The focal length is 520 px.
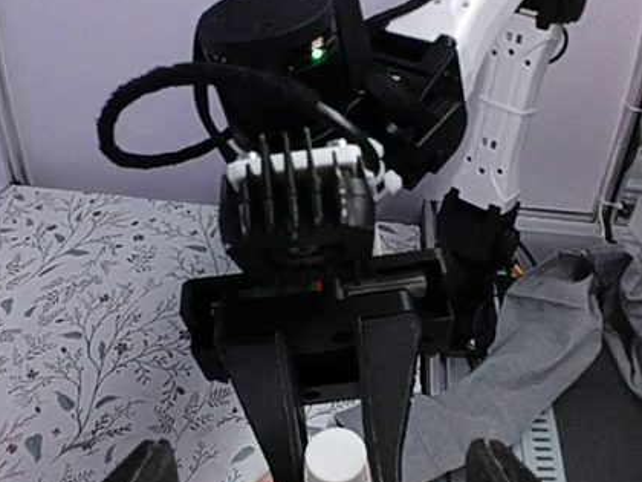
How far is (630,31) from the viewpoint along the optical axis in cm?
58.8

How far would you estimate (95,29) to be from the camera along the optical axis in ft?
2.276

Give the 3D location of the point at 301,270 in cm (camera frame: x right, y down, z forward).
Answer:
(-0.5, 0.8, 13.6)

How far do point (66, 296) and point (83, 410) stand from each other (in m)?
0.186

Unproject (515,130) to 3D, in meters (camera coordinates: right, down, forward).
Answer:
(0.183, -0.101, 0.457)

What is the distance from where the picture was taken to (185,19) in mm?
672

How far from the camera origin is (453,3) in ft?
1.008

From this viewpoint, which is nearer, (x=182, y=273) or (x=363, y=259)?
(x=363, y=259)

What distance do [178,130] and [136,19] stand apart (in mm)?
184

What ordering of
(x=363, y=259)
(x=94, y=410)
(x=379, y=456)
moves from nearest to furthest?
1. (x=363, y=259)
2. (x=379, y=456)
3. (x=94, y=410)

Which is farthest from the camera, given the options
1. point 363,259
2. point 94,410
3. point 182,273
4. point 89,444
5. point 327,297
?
point 182,273

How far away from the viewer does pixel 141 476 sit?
78 millimetres

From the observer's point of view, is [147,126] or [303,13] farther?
[147,126]

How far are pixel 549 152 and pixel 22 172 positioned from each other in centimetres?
90.6

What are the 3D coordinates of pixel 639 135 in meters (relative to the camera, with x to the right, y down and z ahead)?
(0.464, -0.146, 0.650)

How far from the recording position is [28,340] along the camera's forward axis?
1.750 ft

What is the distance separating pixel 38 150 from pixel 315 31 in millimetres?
825

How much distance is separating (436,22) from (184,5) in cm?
48.6

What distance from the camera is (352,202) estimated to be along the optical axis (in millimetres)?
113

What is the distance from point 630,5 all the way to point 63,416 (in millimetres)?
841

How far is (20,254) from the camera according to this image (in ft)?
2.166

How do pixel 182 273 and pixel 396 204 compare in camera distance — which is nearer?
pixel 182 273

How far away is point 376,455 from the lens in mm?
157
